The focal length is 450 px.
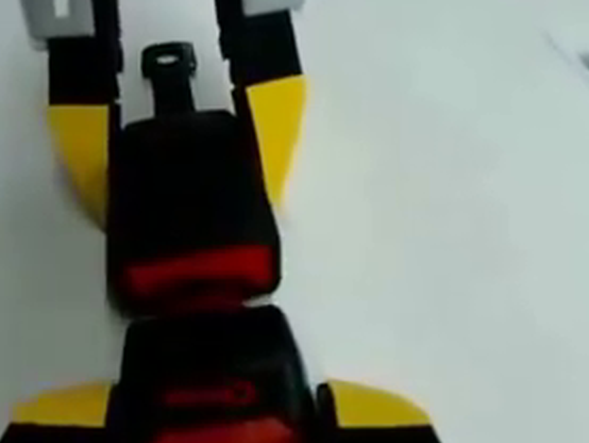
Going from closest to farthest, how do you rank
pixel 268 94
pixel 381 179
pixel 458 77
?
pixel 268 94, pixel 381 179, pixel 458 77

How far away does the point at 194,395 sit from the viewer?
10.2 centimetres

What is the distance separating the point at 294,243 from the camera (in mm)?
162

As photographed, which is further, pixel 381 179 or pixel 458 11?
pixel 458 11

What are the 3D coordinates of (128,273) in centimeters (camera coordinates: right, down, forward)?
(-4.5, 1.5, 11.8)

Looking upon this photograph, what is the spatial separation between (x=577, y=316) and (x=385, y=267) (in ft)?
0.285

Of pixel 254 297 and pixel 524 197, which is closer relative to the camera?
pixel 254 297

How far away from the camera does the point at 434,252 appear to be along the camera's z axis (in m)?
0.166

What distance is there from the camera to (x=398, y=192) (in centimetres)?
18.0

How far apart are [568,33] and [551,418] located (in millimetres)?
307

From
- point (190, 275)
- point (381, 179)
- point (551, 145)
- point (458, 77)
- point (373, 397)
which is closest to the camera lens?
point (373, 397)

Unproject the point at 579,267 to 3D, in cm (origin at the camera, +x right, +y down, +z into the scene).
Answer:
(12.6, 2.2, 16.8)

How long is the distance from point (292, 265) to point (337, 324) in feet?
0.087

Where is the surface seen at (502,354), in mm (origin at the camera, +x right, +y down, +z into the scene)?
(76, 47, 143)

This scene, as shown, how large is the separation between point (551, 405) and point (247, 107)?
152 mm

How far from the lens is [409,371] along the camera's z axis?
0.138 meters

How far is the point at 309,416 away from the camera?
0.106 m

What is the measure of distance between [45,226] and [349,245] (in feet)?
0.381

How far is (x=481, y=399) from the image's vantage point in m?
0.134

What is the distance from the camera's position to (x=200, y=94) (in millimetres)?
205

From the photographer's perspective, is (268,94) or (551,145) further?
(551,145)

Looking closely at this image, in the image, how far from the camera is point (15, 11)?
0.251 metres

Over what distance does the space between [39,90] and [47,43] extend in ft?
0.323
